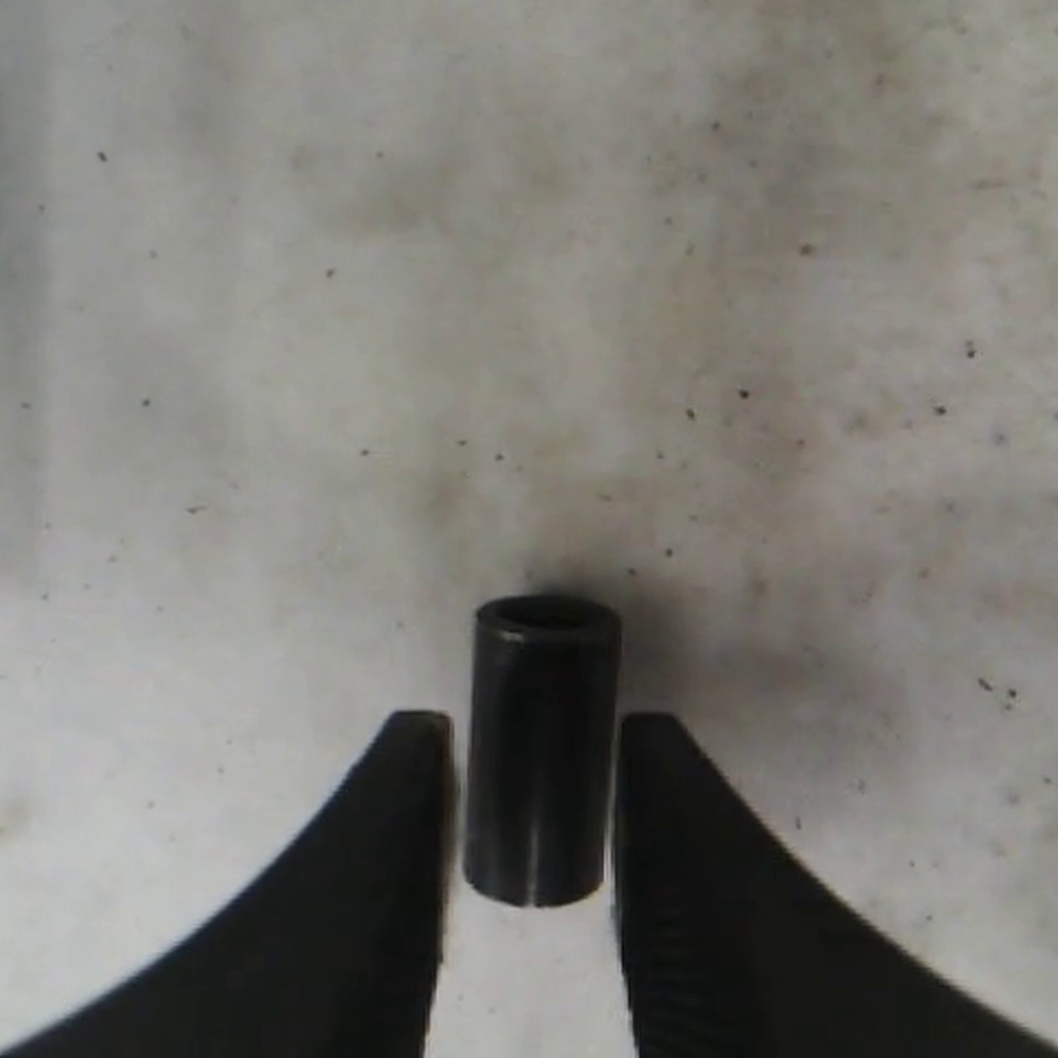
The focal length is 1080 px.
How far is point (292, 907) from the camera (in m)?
0.08
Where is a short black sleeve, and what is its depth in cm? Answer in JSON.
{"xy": [547, 664], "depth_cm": 12.8}
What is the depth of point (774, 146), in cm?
12.8
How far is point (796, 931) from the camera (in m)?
0.07
